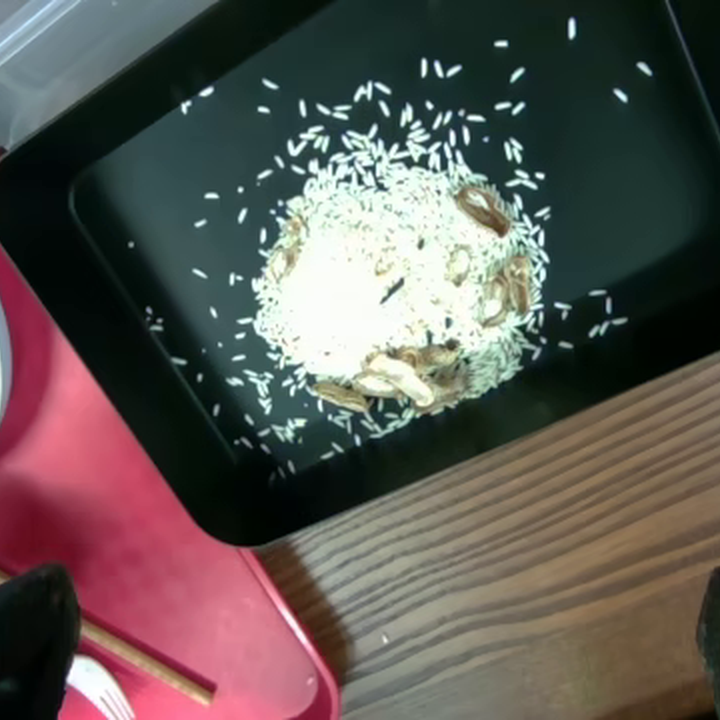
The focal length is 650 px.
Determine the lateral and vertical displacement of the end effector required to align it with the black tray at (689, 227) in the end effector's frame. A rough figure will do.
118 millimeters right, 13 millimeters up

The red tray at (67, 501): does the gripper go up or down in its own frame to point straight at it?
down

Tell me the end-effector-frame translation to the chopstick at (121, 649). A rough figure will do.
150 millimeters left, 225 millimeters down, 186 millimeters forward

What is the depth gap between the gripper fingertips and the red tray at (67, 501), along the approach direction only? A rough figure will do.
200 millimeters

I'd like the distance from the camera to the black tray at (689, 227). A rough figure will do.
255 millimeters

